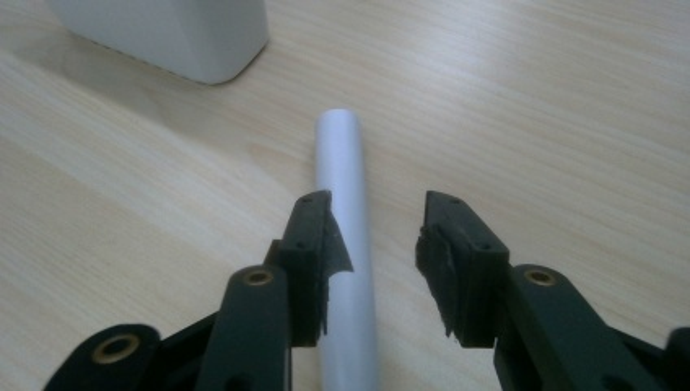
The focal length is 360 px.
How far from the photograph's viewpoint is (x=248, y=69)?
0.779ft

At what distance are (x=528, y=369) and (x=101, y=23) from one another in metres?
0.276

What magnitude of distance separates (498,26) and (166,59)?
0.781 ft

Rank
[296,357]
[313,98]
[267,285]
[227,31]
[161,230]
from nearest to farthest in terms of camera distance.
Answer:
[267,285], [296,357], [161,230], [227,31], [313,98]

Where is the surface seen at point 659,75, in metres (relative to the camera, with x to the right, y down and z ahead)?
(0.224, -0.085, 0.249)

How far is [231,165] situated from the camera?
20.1 centimetres

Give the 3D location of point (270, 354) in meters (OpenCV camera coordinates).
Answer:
(-0.010, 0.022, 0.049)

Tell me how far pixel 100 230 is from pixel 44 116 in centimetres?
9.3

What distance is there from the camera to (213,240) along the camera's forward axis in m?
0.179

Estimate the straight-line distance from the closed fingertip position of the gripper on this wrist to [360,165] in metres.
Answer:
0.073

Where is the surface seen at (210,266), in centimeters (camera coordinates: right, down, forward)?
(-6.5, 3.5, 17.3)

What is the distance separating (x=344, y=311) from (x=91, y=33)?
9.60 inches

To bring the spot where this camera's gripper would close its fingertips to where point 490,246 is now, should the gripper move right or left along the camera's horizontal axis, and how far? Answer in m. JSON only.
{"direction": "right", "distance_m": 0.021}

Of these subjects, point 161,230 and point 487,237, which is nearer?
point 487,237

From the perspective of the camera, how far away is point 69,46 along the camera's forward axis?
0.796 ft

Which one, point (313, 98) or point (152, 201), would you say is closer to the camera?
point (152, 201)

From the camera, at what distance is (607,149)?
0.710 ft

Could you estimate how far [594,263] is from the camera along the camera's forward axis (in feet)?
0.592

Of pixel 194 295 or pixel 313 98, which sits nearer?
pixel 194 295

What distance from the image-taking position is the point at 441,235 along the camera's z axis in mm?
84

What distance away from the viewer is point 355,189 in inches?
6.83

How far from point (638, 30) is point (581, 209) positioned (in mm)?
185

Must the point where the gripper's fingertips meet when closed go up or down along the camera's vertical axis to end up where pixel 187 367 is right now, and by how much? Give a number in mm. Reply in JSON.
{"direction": "down", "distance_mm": 23}

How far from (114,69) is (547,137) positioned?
284mm

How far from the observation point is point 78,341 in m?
0.155

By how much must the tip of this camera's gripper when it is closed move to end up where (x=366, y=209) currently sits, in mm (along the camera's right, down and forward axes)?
(2, 0, 64)

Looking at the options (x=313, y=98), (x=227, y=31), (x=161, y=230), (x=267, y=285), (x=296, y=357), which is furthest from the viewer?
(x=313, y=98)
